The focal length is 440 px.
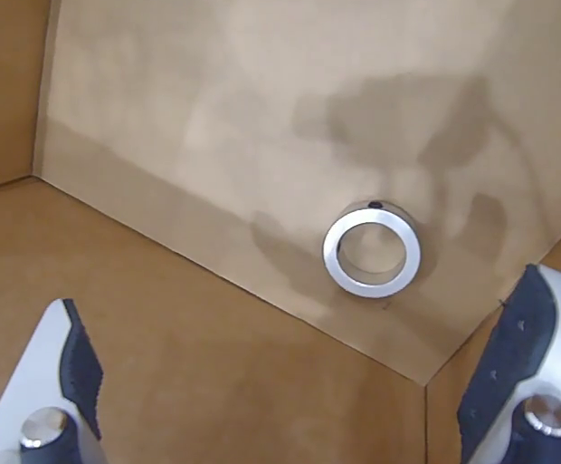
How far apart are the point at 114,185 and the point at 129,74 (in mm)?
66

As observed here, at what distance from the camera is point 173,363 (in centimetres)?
20.0

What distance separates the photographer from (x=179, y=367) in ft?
0.65

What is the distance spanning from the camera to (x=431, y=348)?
244mm

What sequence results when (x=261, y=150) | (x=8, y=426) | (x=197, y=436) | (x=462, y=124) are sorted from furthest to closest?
1. (x=261, y=150)
2. (x=462, y=124)
3. (x=197, y=436)
4. (x=8, y=426)

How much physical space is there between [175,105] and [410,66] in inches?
4.82

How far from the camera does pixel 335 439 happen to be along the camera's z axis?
195 mm

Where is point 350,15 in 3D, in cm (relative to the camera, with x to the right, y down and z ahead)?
(3.0, -9.6, 20.0)

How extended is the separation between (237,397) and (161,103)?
15.9cm

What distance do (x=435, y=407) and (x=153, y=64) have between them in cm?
23.8

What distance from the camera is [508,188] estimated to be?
0.20m

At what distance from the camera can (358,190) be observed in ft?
0.74

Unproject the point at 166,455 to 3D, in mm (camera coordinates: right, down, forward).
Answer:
(-45, 86, 159)

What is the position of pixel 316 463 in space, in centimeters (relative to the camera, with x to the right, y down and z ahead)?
(1.4, 10.2, 18.0)

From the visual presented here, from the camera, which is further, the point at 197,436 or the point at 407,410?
the point at 407,410

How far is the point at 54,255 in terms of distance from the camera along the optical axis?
234 millimetres

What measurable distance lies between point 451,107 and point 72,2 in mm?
200

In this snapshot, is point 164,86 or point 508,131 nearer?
point 508,131

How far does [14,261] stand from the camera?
0.722 feet

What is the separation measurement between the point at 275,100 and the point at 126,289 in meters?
0.12

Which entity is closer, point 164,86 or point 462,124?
point 462,124

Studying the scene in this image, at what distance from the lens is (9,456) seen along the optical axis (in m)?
0.08

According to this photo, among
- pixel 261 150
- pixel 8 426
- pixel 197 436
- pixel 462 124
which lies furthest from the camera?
pixel 261 150
